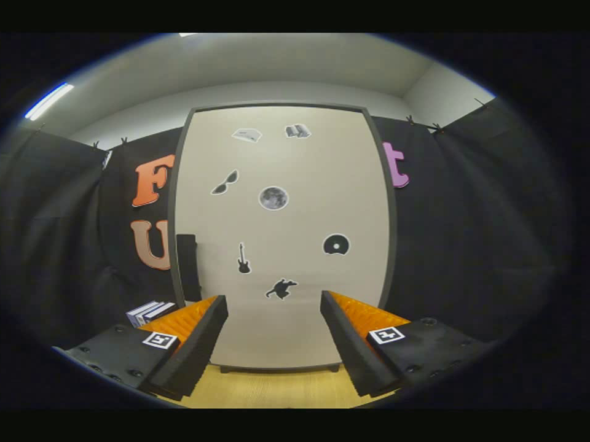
- What distance separates pixel column 370, row 245 from the camera? Reply in plain English.
- The range from the camera to pixel column 370, row 245 is 34.0 centimeters.
- What depth does the camera see the spot located at column 297, row 166 at? Reply in plain English.
- The spot located at column 297, row 166 appears at a camera distance of 33.6 centimeters.
- In this image, which is closer: pixel column 354, row 272 or pixel column 294, row 372? Reply in plain English.
- Weighing pixel column 354, row 272 against pixel column 294, row 372 for camera distance, the nearer is pixel column 354, row 272.
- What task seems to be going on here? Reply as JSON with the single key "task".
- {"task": "moving a gripper toward a pale upright board with picture cutouts on it"}
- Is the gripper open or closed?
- The gripper is open, with a wide gap between its two jaws.
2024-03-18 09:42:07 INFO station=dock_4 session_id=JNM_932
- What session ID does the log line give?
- The session ID is JNM_932.
- i need the depth for pixel column 173, row 345
Reply in plain English.
- The image puts pixel column 173, row 345 at a depth of 6.2 centimeters.
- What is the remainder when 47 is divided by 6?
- The remainder is 5.
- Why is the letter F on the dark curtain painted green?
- The letter F isn't green; it is orange.
